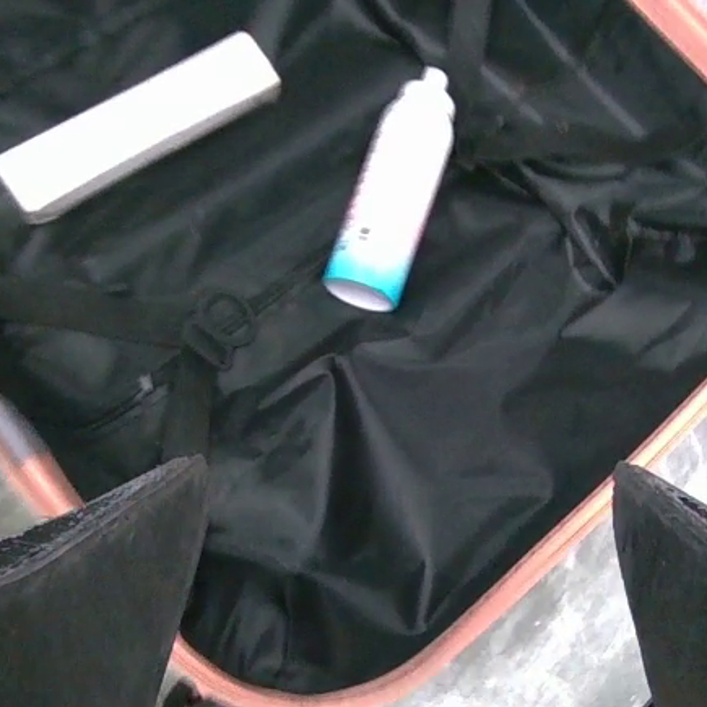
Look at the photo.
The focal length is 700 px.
| the bottle near (410, 145) width, estimated (inches) | 1.8 |
